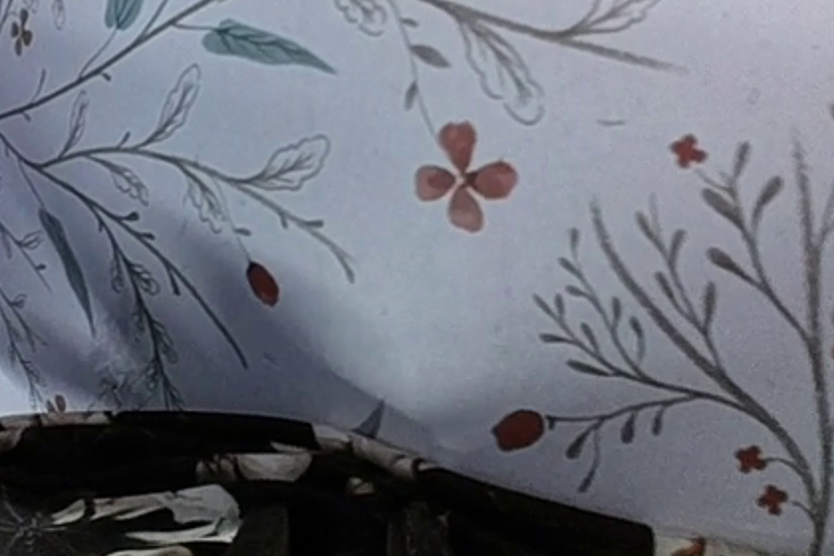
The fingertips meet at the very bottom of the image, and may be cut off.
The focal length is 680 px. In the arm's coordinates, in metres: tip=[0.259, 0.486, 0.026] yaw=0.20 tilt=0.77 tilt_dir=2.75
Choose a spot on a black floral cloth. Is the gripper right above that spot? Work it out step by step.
Black floral cloth: pixel (108, 515)
Spot straight below the gripper: (382, 501)
Gap right in the picture ≈ -0.021 m
Gap up in the picture ≈ 0.005 m (measured in the arm's xy plane; from this camera angle, the point appears below the landing spot)
Picture right, in the arm's axes = (cos(yaw), sin(yaw)) = (cos(0.20), sin(0.20)) = (0.980, 0.199)
Picture up, in the arm's axes = (-sin(yaw), cos(yaw)) = (-0.199, 0.980)
Move = gap right × picture right + gap up × picture up = -0.021 × (0.980, 0.199) + 0.005 × (-0.199, 0.980) = (-0.022, 0.001) m
Target = tip + move = (0.259, 0.486) + (-0.022, 0.001) = (0.237, 0.487) m
Distance to move = √((-0.022)² + 0.001²) = 0.022 m
Lined up (within 0.02 m)? 0.022 ≥ 0.02, so no
